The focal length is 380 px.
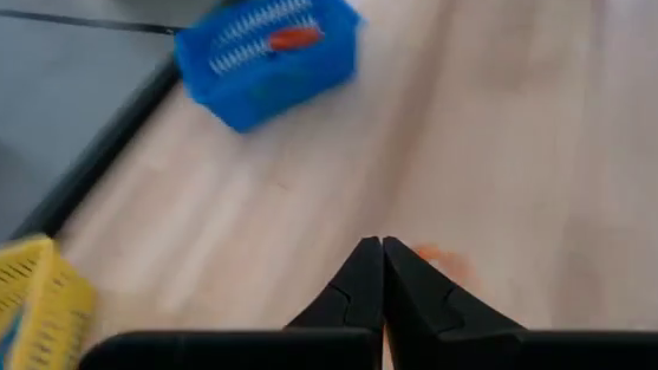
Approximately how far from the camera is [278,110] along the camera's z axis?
0.350 meters

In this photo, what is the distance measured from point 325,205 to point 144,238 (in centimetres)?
15.1

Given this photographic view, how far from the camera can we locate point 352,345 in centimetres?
3.5

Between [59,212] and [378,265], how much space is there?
1.154ft

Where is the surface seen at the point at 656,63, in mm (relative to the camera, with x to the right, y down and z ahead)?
(250, -93, 280)

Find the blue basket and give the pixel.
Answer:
[266,52]

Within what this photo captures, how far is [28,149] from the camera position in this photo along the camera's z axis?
1712 millimetres

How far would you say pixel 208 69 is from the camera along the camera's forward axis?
0.369m

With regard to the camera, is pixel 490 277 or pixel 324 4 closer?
pixel 490 277

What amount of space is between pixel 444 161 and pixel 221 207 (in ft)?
0.585

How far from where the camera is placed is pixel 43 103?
190.2 cm

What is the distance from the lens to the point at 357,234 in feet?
0.871

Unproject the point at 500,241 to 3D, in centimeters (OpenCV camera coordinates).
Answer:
(10.8, 3.6, 23.6)

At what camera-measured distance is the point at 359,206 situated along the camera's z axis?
0.278 m

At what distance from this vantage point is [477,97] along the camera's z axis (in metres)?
0.306

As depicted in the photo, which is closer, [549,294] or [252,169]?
[549,294]

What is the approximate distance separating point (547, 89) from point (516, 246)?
140 millimetres
